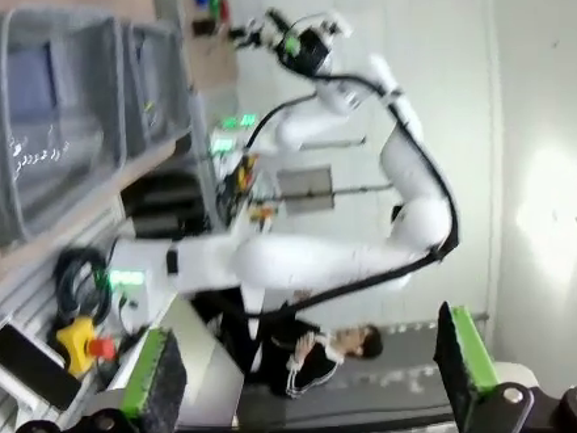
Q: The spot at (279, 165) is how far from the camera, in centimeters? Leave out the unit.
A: 320.9
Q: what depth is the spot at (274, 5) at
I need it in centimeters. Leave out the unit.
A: 332.4
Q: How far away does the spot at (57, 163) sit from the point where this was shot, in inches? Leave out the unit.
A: 21.1
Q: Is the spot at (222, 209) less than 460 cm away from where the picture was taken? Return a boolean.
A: true
